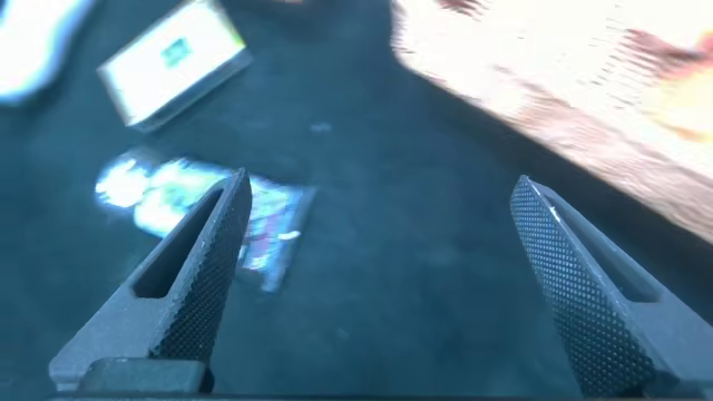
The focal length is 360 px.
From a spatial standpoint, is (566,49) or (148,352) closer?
(148,352)

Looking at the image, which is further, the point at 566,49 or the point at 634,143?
the point at 566,49

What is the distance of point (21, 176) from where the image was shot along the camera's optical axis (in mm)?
309

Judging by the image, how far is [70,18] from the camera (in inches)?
12.31

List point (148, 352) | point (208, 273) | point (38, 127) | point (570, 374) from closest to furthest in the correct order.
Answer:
point (148, 352)
point (208, 273)
point (570, 374)
point (38, 127)

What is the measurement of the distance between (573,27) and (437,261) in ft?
0.596

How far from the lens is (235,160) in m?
0.277

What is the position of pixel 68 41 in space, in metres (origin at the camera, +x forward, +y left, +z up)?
(0.319, 0.254, 0.145)

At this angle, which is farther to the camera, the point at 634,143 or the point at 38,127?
the point at 38,127

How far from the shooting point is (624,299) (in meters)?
0.078

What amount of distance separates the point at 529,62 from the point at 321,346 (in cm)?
21.1

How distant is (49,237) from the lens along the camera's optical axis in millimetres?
296

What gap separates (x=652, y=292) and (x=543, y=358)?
163 millimetres

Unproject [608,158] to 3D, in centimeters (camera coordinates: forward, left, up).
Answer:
(20.8, -14.8, 2.6)

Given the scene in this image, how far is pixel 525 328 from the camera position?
0.223 m

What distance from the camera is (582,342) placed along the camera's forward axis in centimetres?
8.7

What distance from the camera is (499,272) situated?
0.757 ft

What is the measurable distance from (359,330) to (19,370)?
0.274 metres

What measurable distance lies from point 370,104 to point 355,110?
0.012 m

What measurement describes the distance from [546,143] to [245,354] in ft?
0.822

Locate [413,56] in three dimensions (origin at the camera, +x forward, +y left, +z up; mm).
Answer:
(250, -42, 102)

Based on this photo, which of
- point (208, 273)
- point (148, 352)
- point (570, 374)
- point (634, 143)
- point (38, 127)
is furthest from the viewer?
point (38, 127)

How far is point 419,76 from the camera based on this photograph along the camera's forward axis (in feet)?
0.852
